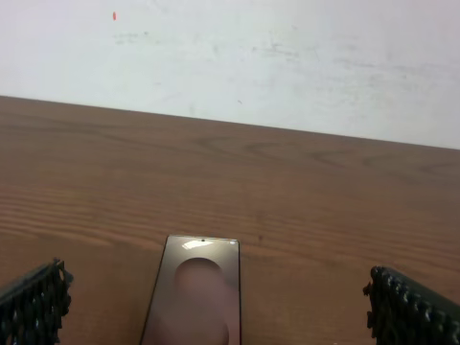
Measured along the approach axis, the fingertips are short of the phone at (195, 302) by 12.2 centimeters.
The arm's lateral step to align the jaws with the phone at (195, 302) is 2.5 centimeters to the left.
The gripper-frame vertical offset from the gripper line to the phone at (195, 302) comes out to 14.8 centimeters down.
